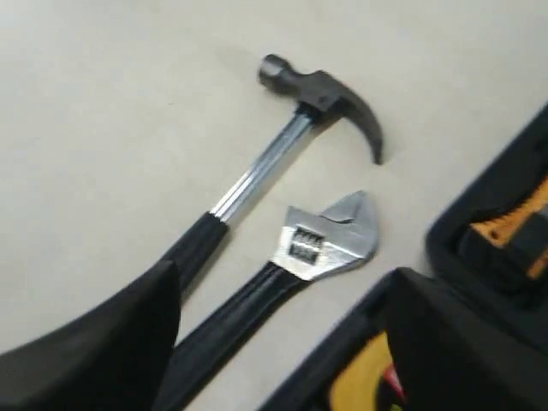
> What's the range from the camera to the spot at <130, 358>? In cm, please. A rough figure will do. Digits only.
7
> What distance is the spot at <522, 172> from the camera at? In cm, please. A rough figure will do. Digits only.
22
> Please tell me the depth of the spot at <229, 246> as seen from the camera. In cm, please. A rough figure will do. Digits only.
24
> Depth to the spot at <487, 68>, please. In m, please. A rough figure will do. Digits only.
0.28
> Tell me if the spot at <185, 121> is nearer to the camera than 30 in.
yes
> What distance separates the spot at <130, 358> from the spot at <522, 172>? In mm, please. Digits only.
213
